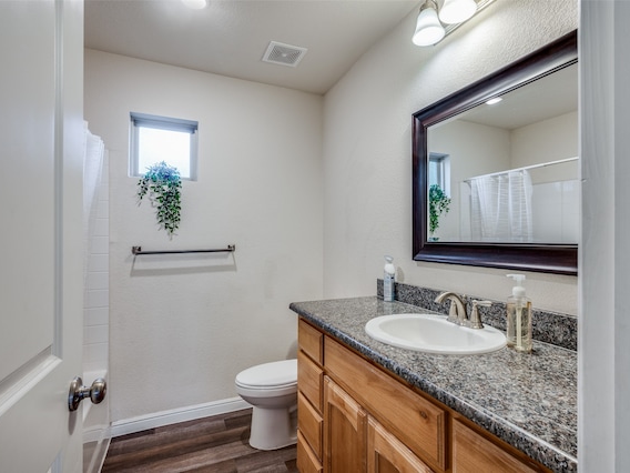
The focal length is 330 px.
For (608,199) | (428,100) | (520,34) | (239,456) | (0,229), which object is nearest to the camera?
(608,199)

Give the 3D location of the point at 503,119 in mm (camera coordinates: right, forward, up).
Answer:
(741, 1280, 460)

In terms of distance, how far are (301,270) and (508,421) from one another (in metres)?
2.10

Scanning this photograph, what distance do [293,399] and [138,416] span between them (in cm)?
108

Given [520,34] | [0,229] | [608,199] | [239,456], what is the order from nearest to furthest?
1. [608,199]
2. [0,229]
3. [520,34]
4. [239,456]

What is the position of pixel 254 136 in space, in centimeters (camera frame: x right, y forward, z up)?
(-46, 253, 77)

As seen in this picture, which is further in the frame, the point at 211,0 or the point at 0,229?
the point at 211,0

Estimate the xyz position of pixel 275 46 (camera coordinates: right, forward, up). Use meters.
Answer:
(-0.24, 2.05, 1.18)

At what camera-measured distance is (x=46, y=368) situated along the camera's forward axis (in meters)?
0.58

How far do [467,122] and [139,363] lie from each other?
2411mm

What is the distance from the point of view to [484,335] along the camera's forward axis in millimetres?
1157

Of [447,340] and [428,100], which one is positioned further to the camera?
[428,100]

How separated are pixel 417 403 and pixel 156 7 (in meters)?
2.15

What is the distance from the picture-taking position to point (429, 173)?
5.31 feet

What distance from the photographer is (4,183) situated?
1.49ft

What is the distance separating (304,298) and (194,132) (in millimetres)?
1510

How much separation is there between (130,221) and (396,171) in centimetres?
174

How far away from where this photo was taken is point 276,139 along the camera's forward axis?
260cm

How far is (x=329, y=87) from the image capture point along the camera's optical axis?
260 centimetres

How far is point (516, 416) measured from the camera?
0.64 metres

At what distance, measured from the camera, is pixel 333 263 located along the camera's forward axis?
2564 millimetres

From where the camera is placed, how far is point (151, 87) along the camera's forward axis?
2255mm

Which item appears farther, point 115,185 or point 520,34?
point 115,185
